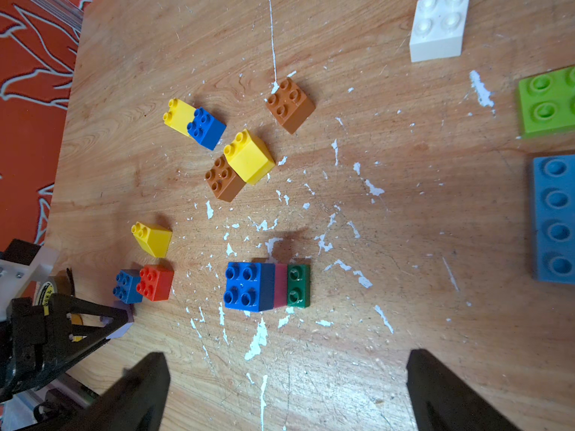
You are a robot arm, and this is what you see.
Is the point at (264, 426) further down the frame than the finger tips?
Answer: Yes.
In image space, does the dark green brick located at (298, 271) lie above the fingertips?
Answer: Yes.
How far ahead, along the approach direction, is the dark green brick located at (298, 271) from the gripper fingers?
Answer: 10.4cm.
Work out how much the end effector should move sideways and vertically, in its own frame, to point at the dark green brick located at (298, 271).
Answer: Right by 0.8cm, down by 3.9cm.
